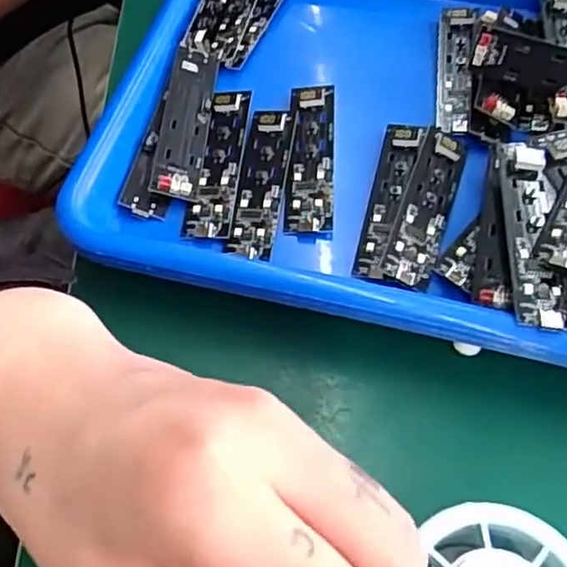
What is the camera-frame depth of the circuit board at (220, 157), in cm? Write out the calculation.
Edges: (233, 91), (203, 240)
Physical span across the view ≈ 7.5 cm
Span in pixels = √((233 − 203)² + (240 − 91)²) = 152 px
Focal length ≈ 660 px
Depth = focal length × physical span ÷ span in pixels = 660 × 7.5 ÷ 152 = 32.6 cm
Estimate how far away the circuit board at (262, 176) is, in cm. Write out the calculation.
Edges: (276, 110), (247, 258)
Physical span across the view ≈ 7.3 cm
Span in pixels = √((276 − 247)² + (258 − 110)²) = 151 px
Depth = focal length × physical span ÷ span in pixels = 660 × 7.3 ÷ 151 = 31.9 cm
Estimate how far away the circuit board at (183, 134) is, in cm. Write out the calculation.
Edges: (198, 50), (171, 197)
Physical span across the view ≈ 7.6 cm
Span in pixels = √((198 − 171)² + (197 − 50)²) = 149 px
Depth = focal length × physical span ÷ span in pixels = 660 × 7.6 ÷ 149 = 33.7 cm
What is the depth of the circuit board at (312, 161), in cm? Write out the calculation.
Edges: (310, 87), (308, 235)
Physical span across the view ≈ 7.3 cm
Span in pixels = √((310 − 308)² + (235 − 87)²) = 148 px
Depth = focal length × physical span ÷ span in pixels = 660 × 7.3 ÷ 148 = 32.6 cm
